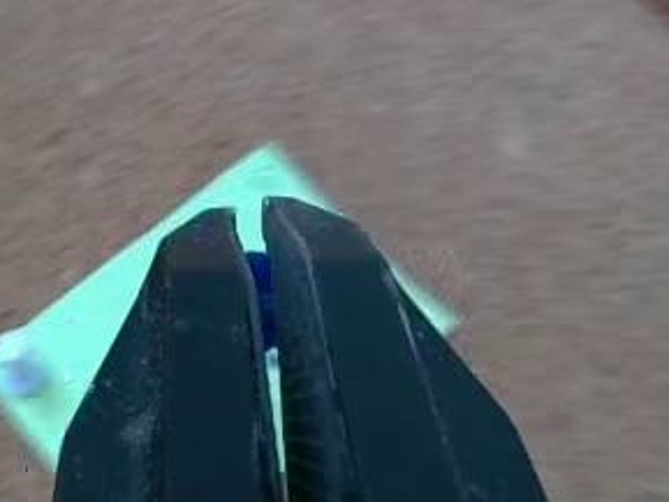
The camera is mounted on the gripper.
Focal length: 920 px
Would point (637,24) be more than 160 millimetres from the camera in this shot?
yes
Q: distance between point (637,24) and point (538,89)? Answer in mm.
38 millimetres
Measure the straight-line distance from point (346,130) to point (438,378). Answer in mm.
135 millimetres
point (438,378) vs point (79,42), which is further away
point (79,42)
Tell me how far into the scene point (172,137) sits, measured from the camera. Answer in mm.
195 millimetres
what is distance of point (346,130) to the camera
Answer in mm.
205 millimetres
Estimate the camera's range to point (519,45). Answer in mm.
229 millimetres
